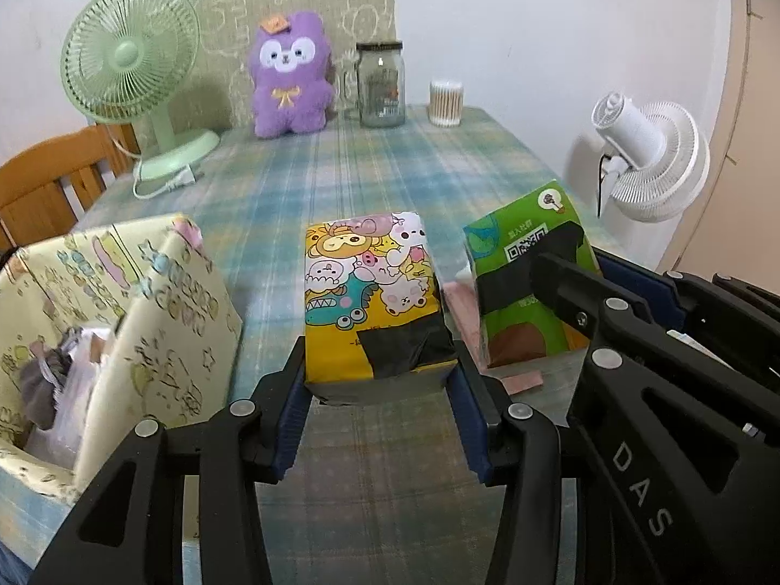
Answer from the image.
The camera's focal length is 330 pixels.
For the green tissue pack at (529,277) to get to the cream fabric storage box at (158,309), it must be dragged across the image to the left.
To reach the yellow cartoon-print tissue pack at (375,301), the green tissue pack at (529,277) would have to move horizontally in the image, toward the left.
